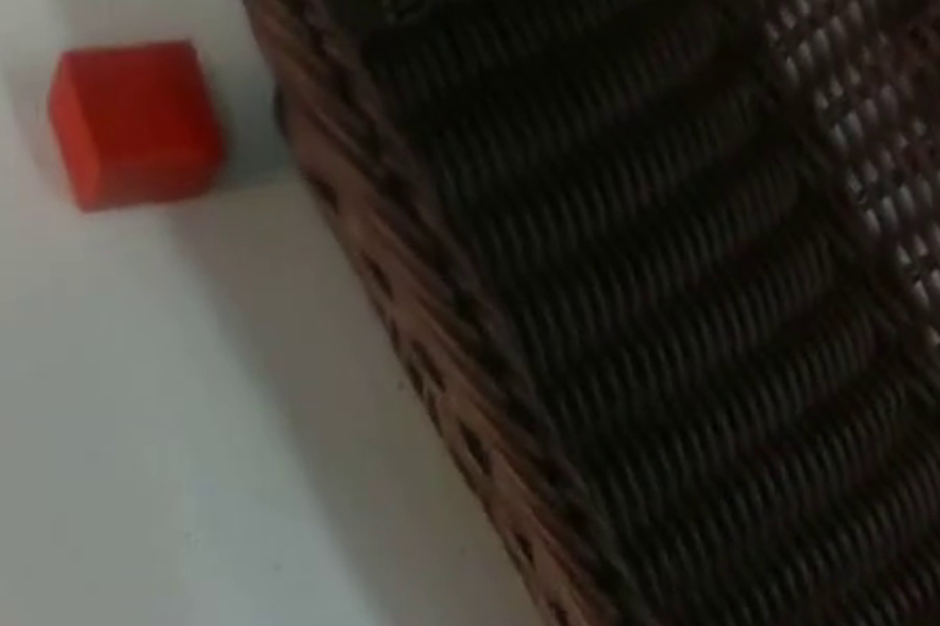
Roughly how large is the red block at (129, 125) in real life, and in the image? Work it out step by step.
True size ≈ 3.7 cm
Endpoints: (56, 133), (214, 116)
Size in pixels = √((214 − 56)² + (133 − 116)²) = 159 px
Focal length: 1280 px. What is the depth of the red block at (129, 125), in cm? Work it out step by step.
Distance from the camera = focal length × true size ÷ size in pixels = 1280 × 3.7 ÷ 159 = 29.8 cm
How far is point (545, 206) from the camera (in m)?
0.340
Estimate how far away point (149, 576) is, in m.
0.293
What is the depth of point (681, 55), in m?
0.365
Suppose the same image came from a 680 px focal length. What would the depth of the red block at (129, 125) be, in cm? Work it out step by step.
Distance from the camera = focal length × true size ÷ size in pixels = 680 × 3.7 ÷ 159 = 15.8 cm
